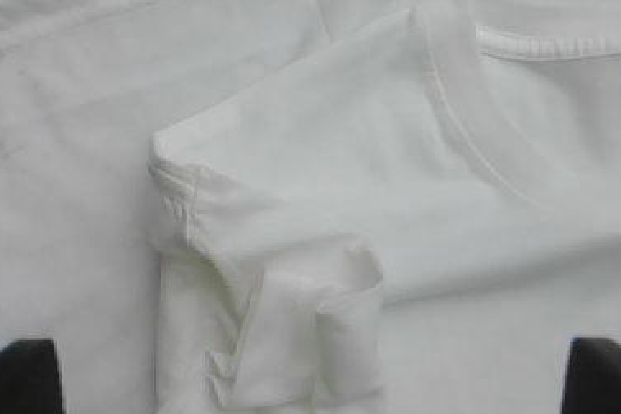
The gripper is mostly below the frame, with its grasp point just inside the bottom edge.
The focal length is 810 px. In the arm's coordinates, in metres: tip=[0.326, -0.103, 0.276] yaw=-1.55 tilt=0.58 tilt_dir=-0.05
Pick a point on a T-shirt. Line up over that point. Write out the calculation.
T-shirt: at (493, 179)
Where the gripper would land: (294, 373)
Error right in the image ≈ 0.085 m
Error up in the image ≈ 0.075 m
Image right, in the arm's axes = (cos(yaw), sin(yaw)) = (cos(-1.55), sin(-1.55)) = (0.021, -1.000)
Image up, in the arm's axes = (-sin(yaw), cos(yaw)) = (1.000, 0.021)
Move = error right × image right + error up × image up = 0.085 × (0.021, -1.000) + 0.075 × (1.000, 0.021) = (0.077, -0.083) m
Target = tip + move = (0.326, -0.103) + (0.077, -0.083) = (0.403, -0.186) m
Length of the move = √(0.077² + (-0.083)²) = 0.113 m
Lined up already (within 0.02 m)? 0.113 ≥ 0.02, so no
